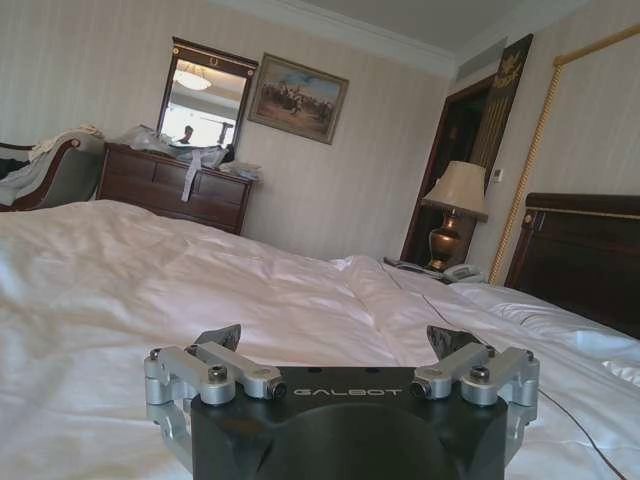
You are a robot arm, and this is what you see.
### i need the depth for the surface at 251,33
352.3 centimetres

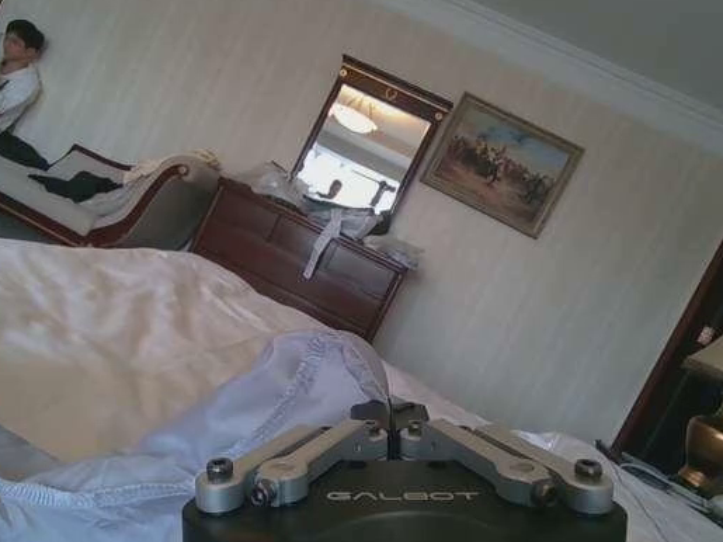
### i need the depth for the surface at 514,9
329.7 centimetres

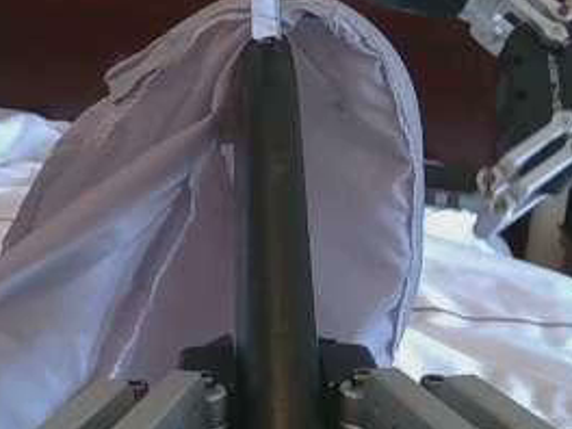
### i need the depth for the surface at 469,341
84.7 centimetres

